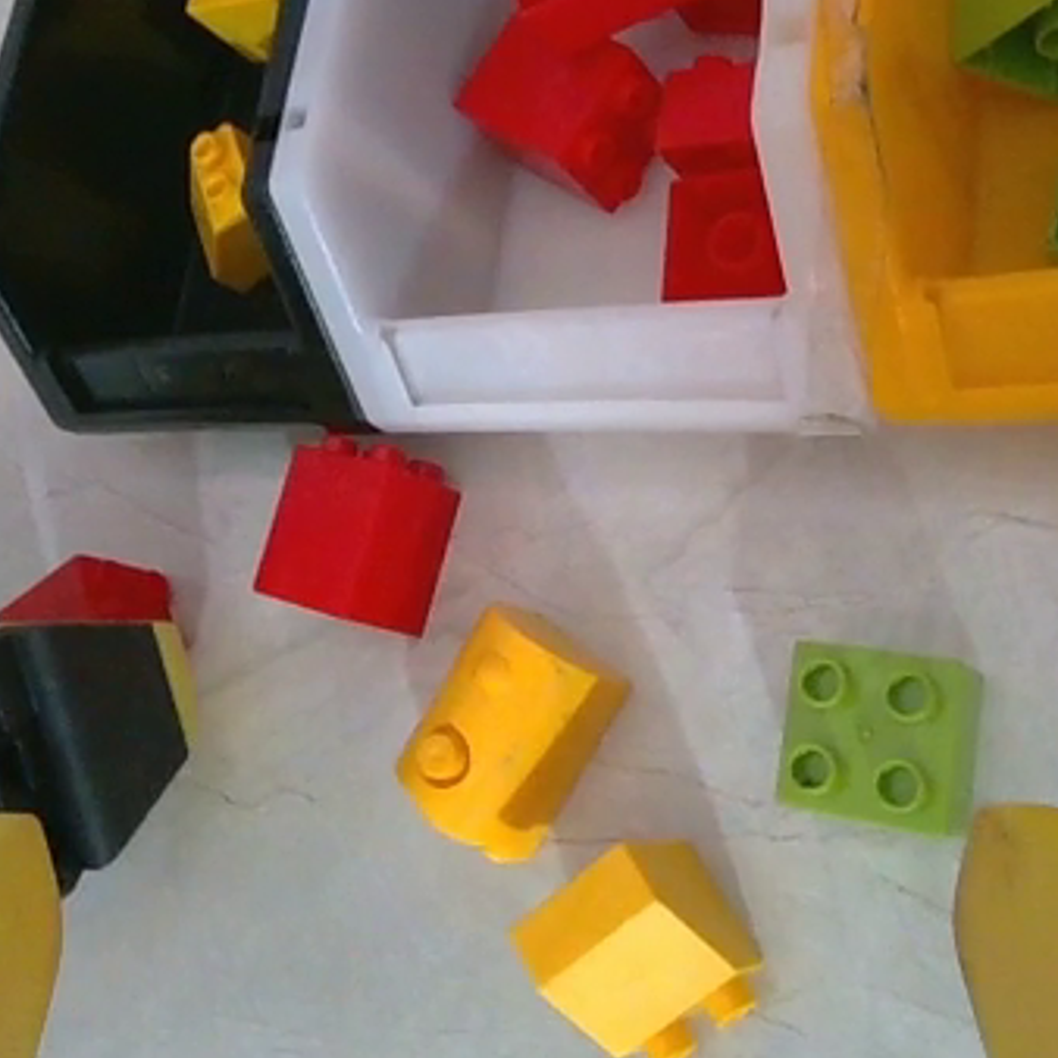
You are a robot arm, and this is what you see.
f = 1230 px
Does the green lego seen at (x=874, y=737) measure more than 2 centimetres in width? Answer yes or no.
yes
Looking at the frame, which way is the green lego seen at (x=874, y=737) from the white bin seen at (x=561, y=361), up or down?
down
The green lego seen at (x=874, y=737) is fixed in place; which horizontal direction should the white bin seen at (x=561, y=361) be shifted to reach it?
right
